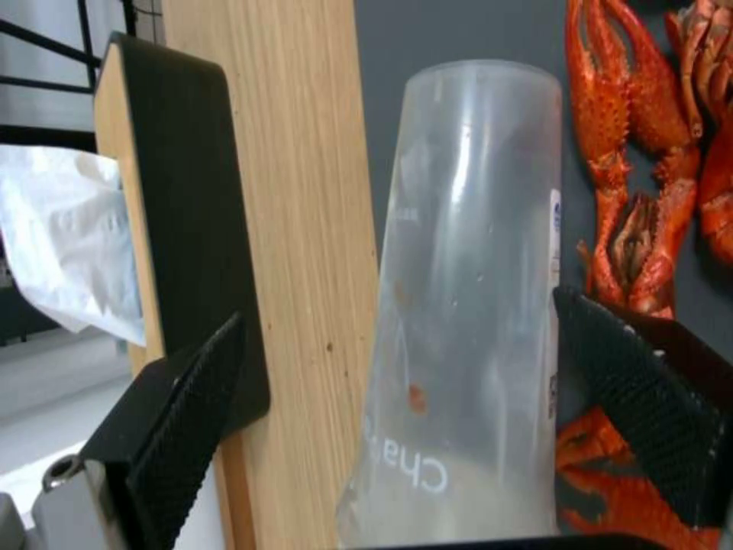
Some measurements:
Please give distance of the spot at [635, 54] from the spot at [653, 70]. Report lengths in cm. Number only.
0.8
how much further back is the spot at [653, 70] compared to the spot at [130, 461]
Report lengths in cm. Number only.
6.0
In this image, which is closer: the spot at [635, 54] or the spot at [277, 197]?
spot at [635, 54]
How far is the spot at [130, 461] away from the spot at [308, 325] (cm)? Number only.
22.5
Can you tell me whether the spot at [41, 114] or the spot at [308, 325] is closer to the camera?
spot at [308, 325]
